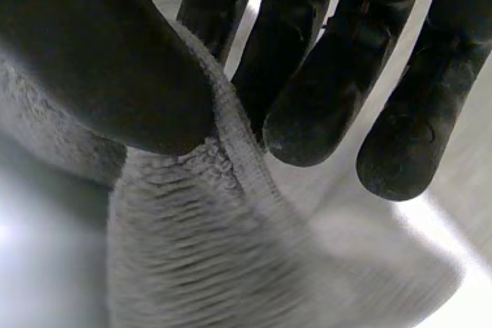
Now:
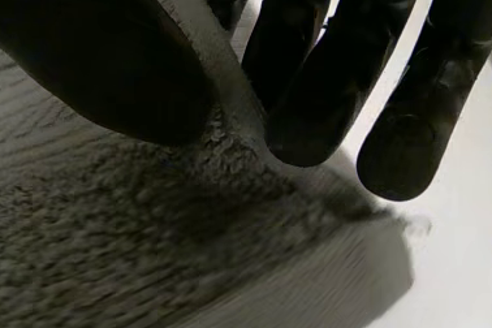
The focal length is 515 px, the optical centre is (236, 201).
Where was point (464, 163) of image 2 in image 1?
[439, 315]
